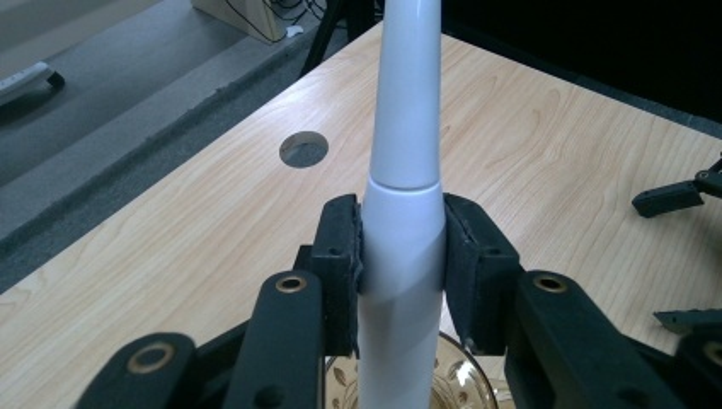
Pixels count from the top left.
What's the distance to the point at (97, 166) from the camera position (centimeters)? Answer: Roughly 119.7 cm
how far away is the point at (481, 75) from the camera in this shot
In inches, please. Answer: Roughly 16.5 in
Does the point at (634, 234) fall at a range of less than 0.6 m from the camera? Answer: Yes
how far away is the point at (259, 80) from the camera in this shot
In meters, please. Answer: Roughly 1.394 m
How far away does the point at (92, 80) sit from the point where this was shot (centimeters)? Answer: Roughly 145.3 cm
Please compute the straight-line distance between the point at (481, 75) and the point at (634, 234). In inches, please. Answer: Roughly 8.9 in
